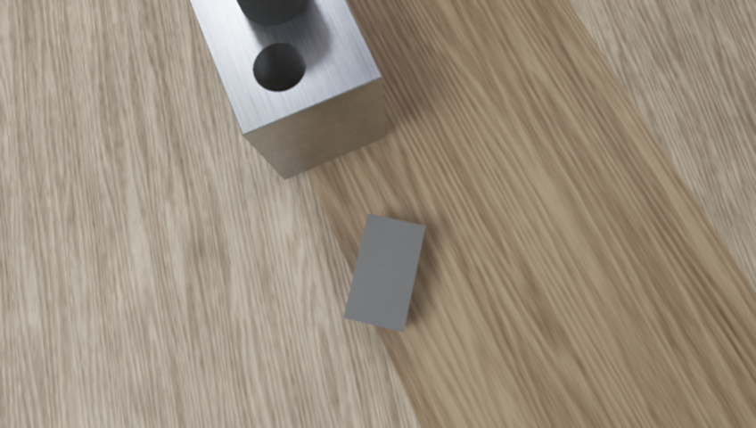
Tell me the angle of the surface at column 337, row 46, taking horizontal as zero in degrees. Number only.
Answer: 0
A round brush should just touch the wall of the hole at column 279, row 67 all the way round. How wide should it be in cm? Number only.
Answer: 2.7
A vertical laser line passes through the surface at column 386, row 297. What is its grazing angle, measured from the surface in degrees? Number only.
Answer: 90
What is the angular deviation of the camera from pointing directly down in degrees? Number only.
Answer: 11
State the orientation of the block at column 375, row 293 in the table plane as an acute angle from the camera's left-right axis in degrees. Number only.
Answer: 77
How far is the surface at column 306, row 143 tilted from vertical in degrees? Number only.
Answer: 0
